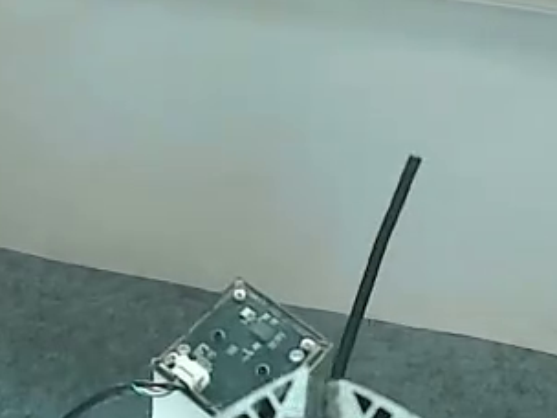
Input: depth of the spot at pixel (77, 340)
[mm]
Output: Depth: 541 millimetres.
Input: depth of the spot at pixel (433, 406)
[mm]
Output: Depth: 483 millimetres.
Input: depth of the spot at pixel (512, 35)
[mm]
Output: Depth: 370 millimetres.
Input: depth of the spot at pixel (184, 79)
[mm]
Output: Depth: 452 millimetres.
